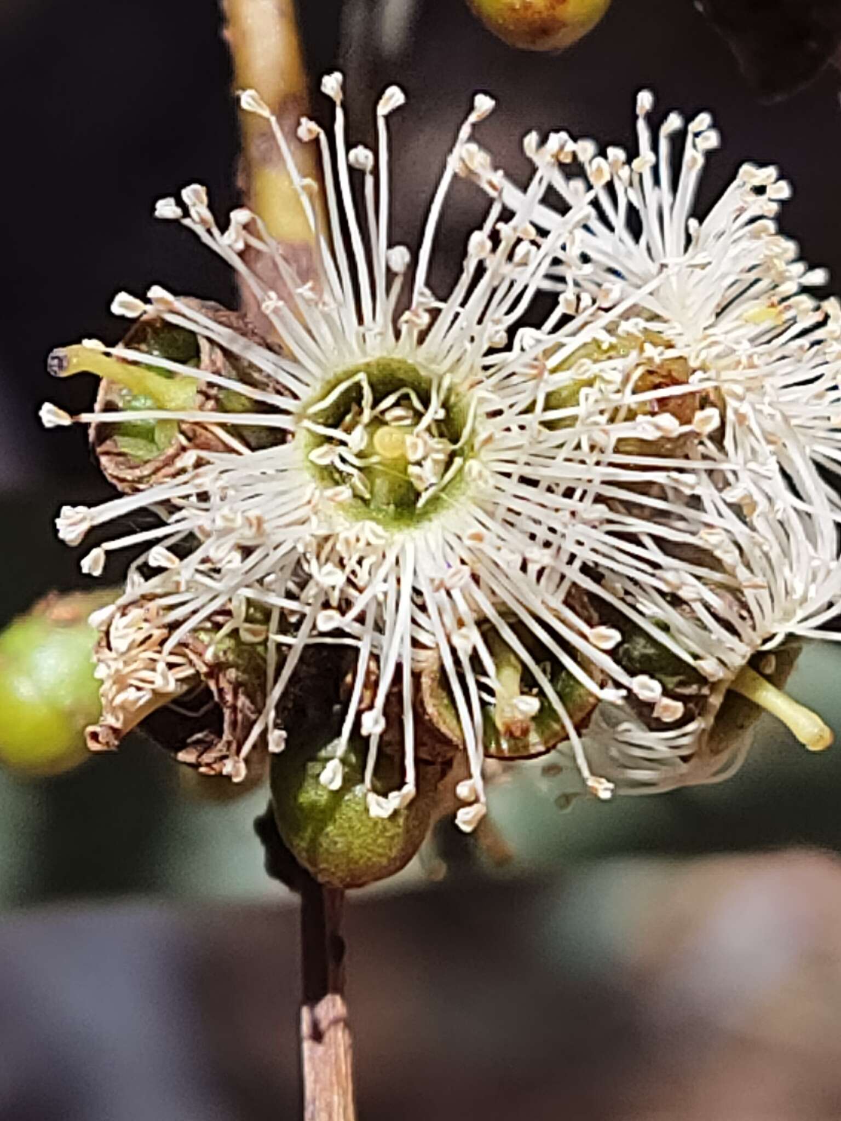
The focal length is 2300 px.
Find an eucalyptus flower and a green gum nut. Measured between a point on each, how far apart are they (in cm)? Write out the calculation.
Eucalyptus flower: pixel (362, 483), depth ~ 6.2 cm
Green gum nut: pixel (346, 815), depth ~ 6.3 cm
Offset across the image ~ 0.9 cm
Depth offset = 6.3 - 6.2 = 0.1 cm
Distance = sqrt(offset across the image**2 + depth offset**2) = sqrt(0.9**2 + 0.1**2) = 0.9 cm
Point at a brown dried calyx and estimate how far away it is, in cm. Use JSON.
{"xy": [173, 437], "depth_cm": 6.2}
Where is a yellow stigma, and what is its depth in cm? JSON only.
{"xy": [125, 376], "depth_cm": 6.1}
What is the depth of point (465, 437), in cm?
6.3
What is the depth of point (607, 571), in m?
0.063
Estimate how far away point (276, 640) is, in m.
0.062
